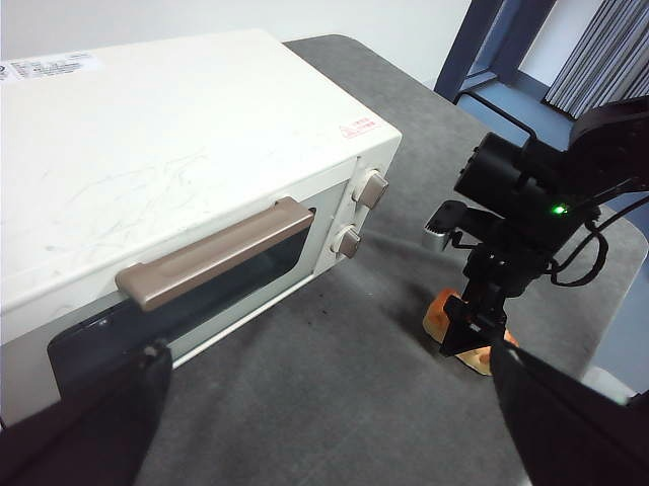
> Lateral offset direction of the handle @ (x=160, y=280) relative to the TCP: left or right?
left
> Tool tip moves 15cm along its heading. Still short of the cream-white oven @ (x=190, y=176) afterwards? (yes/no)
yes
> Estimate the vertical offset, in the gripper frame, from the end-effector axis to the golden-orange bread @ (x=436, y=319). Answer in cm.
down by 18.7cm
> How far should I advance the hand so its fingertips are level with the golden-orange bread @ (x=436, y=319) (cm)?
34.4cm
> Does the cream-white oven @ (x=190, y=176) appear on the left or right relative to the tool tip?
left
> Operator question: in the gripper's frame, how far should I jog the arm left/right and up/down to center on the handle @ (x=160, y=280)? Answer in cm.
left by 9.7cm, down by 3.9cm
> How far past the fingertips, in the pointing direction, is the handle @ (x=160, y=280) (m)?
0.129m
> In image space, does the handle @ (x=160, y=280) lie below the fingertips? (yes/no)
no
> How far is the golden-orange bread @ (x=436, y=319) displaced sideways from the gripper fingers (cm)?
right by 11.5cm
